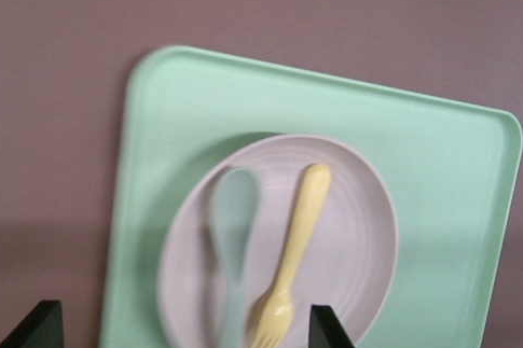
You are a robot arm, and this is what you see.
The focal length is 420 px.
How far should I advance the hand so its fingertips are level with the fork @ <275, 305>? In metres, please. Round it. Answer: About 0.14 metres
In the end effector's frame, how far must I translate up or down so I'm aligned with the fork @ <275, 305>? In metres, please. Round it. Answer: Down: 0.05 metres
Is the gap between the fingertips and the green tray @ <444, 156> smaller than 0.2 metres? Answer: No
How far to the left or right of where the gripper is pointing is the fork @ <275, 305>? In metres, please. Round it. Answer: Right: 0.06 metres
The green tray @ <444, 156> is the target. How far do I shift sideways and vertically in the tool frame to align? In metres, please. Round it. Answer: Right: 0.22 metres, up: 0.05 metres
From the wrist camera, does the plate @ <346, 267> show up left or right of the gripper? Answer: Right
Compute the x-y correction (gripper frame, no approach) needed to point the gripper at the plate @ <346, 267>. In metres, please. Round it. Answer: Right: 0.12 metres, down: 0.03 metres
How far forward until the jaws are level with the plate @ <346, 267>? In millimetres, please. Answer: About 175 millimetres
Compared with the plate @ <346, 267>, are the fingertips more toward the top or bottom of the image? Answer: Bottom
